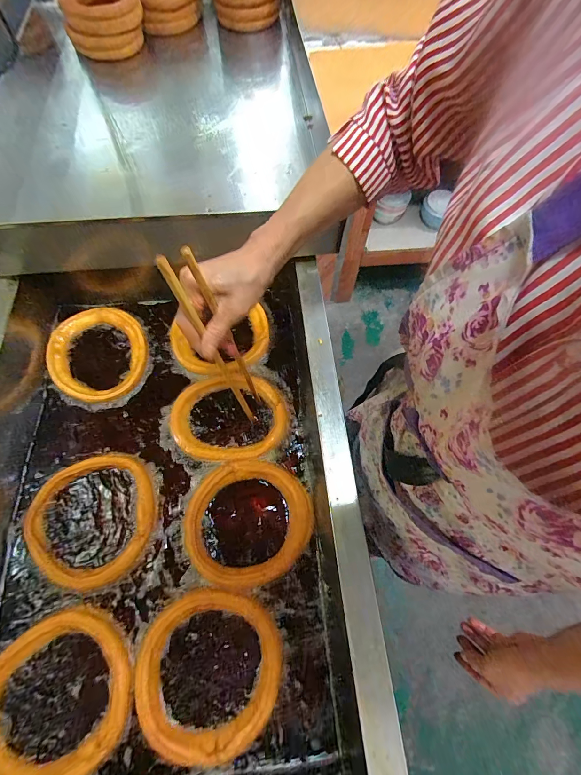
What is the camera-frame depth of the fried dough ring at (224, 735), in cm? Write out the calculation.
Opposite edges: (205, 588), (205, 769)
Real span across the line of sight ≈ 24.2 cm
Apparent span = 769 − 588 = 181 px
Focal length ≈ 330 px
Distance from the camera = focal length × real span / apparent span = 330 × 24.2 / 181 = 44.1 cm
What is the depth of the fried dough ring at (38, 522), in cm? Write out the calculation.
Opposite edges: (91, 457), (90, 591)
Real span across the line of sight ≈ 21.0 cm
Apparent span = √((91 − 90)² + (591 − 457)²) = 134 px
Distance from the camera = focal length × real span / apparent span = 330 × 21.0 / 134 = 51.7 cm
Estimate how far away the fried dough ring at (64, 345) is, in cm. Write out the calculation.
Opposite edges: (45, 356), (149, 356)
Real span across the line of sight ≈ 19.8 cm
Apparent span = 149 − 45 = 104 px
Distance from the camera = focal length × real span / apparent span = 330 × 19.8 / 104 = 62.8 cm
